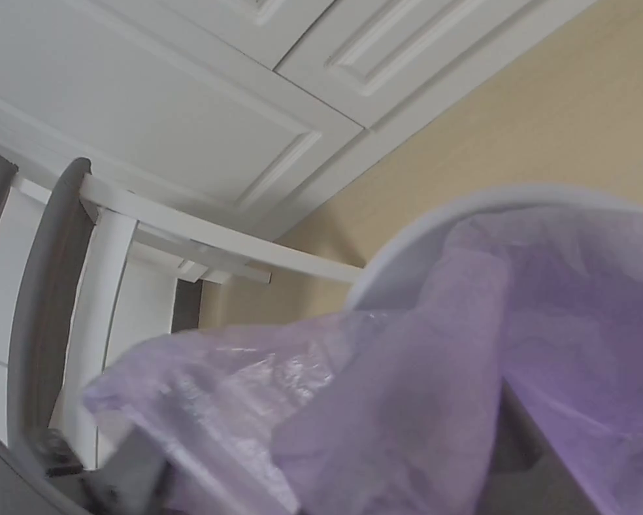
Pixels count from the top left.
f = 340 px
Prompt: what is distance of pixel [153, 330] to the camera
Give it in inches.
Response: Roughly 46.7 in.

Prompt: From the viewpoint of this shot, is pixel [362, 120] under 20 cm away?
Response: No.

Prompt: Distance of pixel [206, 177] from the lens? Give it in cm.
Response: Roughly 64.6 cm.

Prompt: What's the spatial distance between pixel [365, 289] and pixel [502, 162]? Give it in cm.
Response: Roughly 31.8 cm.

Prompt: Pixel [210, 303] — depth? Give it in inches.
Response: Roughly 47.6 in.

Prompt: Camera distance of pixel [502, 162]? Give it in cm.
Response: Roughly 39.0 cm.

